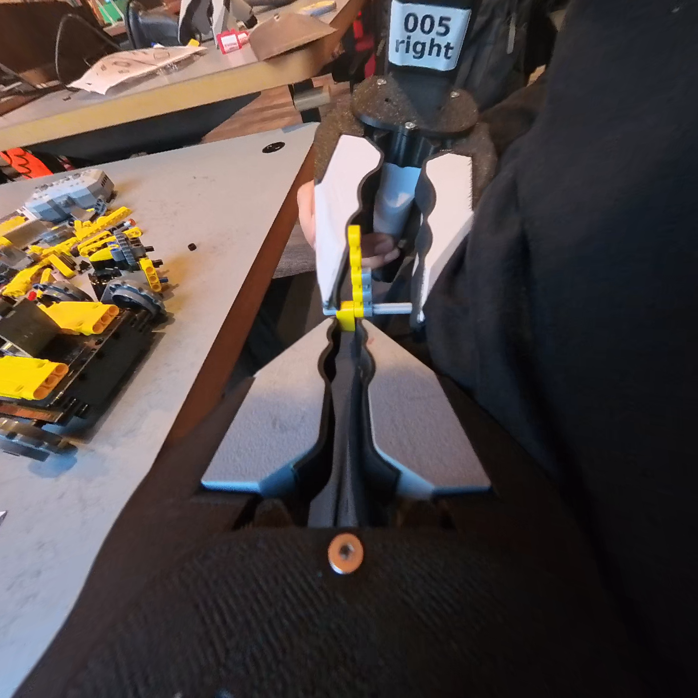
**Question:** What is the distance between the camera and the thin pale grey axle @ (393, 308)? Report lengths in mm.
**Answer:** about 131 mm

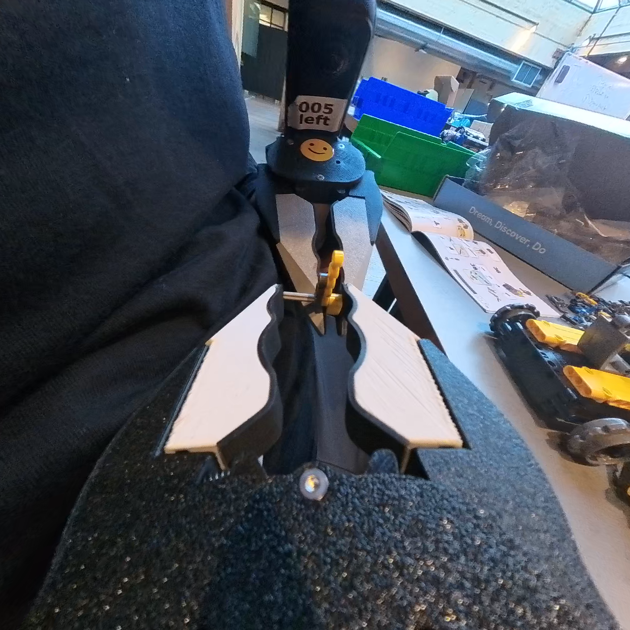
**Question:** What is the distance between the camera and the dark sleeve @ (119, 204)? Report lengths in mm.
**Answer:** about 103 mm

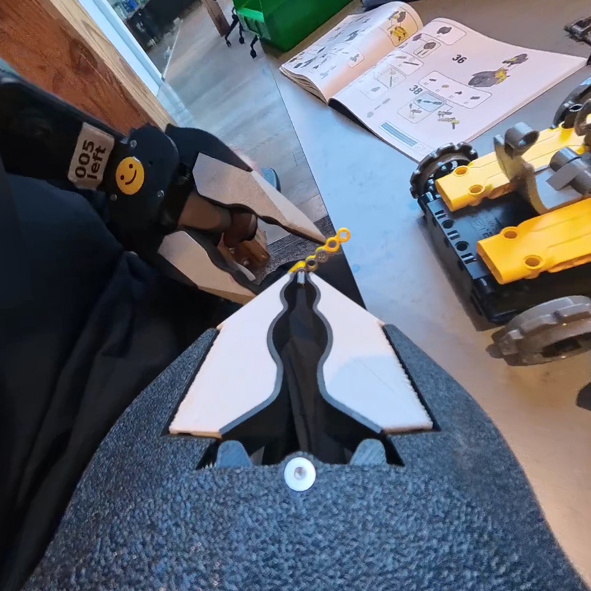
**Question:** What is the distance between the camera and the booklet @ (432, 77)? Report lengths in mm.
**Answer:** about 249 mm

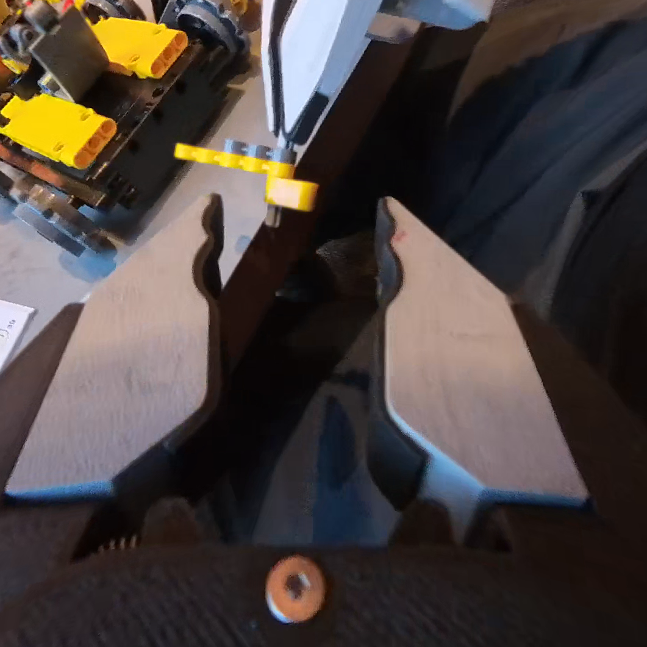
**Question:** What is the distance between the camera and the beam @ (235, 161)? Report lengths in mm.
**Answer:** about 140 mm

